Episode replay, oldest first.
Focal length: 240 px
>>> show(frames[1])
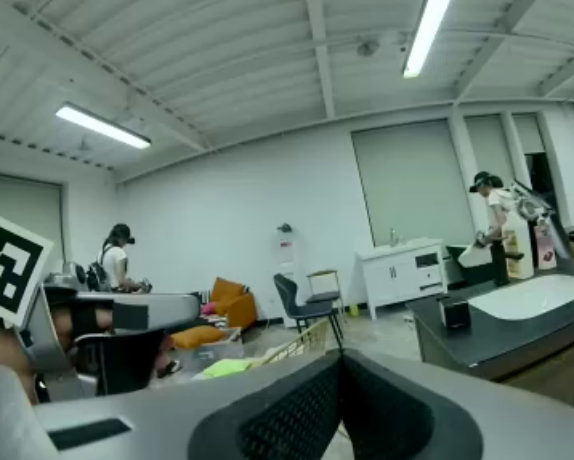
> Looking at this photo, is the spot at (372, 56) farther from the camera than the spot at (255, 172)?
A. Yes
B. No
B. No
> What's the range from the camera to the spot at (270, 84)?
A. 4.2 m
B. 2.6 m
B. 2.6 m
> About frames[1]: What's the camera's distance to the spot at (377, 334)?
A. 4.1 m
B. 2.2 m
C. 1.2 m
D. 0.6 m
B. 2.2 m
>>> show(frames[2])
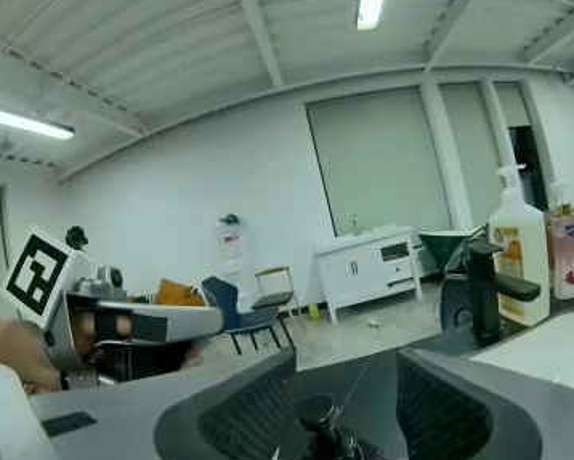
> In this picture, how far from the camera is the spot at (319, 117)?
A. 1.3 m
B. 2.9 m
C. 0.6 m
B. 2.9 m
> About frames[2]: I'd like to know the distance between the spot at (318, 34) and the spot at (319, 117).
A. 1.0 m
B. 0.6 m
A. 1.0 m
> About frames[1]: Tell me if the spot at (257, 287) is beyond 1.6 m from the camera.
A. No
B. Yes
B. Yes
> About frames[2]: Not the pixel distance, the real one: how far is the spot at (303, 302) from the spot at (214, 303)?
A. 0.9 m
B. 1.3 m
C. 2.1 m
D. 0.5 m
B. 1.3 m
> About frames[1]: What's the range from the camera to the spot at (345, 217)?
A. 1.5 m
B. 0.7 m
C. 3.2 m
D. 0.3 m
C. 3.2 m
